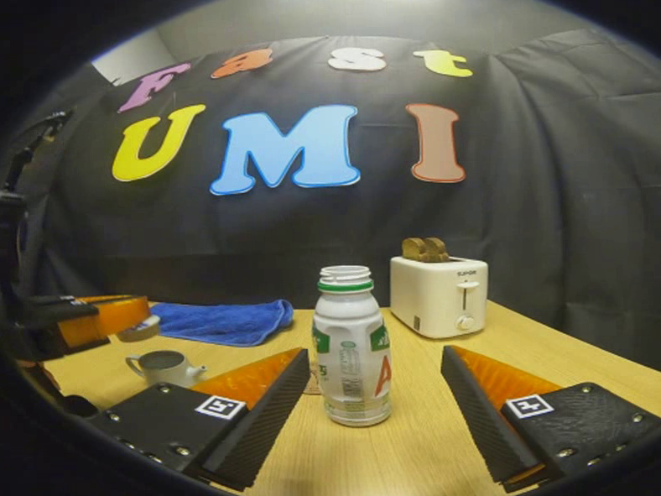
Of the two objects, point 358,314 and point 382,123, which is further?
point 382,123

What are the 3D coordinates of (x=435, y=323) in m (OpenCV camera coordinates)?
(0.180, 0.146, 0.394)

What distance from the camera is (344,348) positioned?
0.182 meters

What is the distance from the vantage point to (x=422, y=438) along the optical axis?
163 mm

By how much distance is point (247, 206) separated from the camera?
582mm

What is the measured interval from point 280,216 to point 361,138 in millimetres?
293

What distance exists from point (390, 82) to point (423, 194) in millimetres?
407

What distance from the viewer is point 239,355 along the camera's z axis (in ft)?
1.240

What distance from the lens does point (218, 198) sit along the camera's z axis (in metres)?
0.577

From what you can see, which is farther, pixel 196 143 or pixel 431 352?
pixel 196 143

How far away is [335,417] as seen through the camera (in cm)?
20.0

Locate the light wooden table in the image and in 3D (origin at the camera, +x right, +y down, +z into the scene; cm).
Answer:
(410, 450), at (6.7, 21.1, 14.8)

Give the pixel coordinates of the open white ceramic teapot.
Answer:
(162, 367)

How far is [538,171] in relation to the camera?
51.2cm

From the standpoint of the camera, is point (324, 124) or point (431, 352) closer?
point (431, 352)

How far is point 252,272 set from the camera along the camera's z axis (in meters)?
0.601

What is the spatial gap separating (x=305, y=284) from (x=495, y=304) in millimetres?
498

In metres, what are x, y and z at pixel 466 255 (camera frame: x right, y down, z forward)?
(0.351, 0.017, 0.592)
